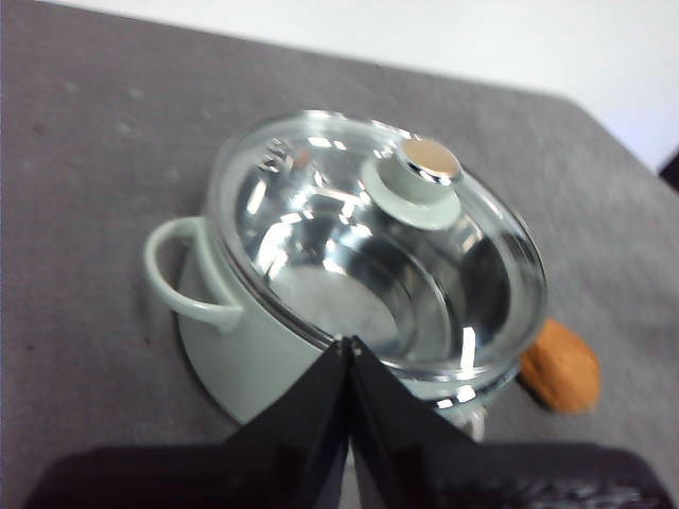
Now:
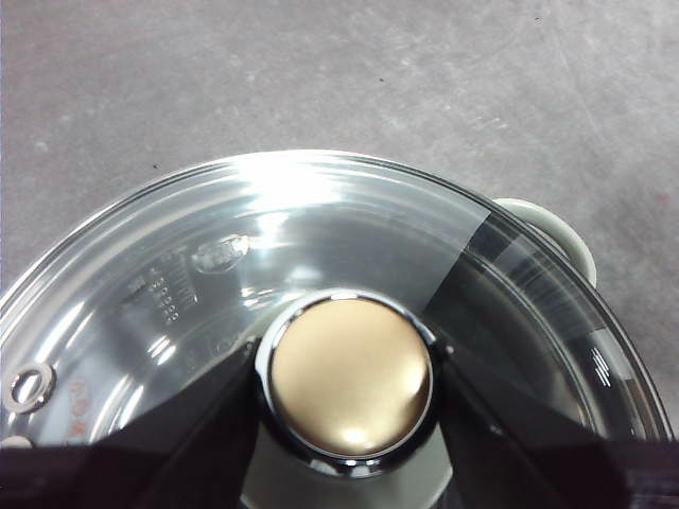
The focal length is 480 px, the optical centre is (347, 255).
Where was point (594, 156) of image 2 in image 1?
[547, 245]
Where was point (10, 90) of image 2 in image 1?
[189, 73]
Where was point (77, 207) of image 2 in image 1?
[219, 146]
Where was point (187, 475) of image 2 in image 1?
on the gripper
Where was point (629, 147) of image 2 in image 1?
[571, 250]
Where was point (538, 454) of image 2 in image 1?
on the gripper
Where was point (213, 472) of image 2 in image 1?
on the gripper
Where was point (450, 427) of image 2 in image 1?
on the gripper
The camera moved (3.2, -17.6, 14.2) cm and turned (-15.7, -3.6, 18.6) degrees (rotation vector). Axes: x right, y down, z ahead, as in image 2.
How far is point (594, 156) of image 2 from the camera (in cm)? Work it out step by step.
Match in image 1: (547, 245)
Lens distortion: small
With the camera's turn undone = (547, 245) rotated by (15.7, 3.6, -18.6) degrees = (560, 33)
Disparity in y = 33 - 156 = -123 px
Pixels from centre = 33 - 255 = -222 px
Depth = (focal length * move down - pixels from centre * move ahead) / disparity = (480 * (-17.6) - (-222) * 14.2) / (-123) = (-8448 - (-3152.4)) / (-123) = -5295.6 / (-123) = 43.1 cm
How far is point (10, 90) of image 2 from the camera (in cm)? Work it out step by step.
Match in image 1: (189, 73)
Lens distortion: small
With the camera's turn undone = (189, 73) rotated by (15.7, 3.6, -18.6) degrees = (124, -23)
Disparity in x = 124 - 10 = 114 px
Pixels from centre = 124 - 347 = -223 px
Depth = (focal length * move right - pixels from centre * move ahead) / disparity = (480 * 3.2 - (-223) * 14.2) / 114 = (1536 - (-3166.6)) / 114 = 4702.6 / 114 = 41.3 cm
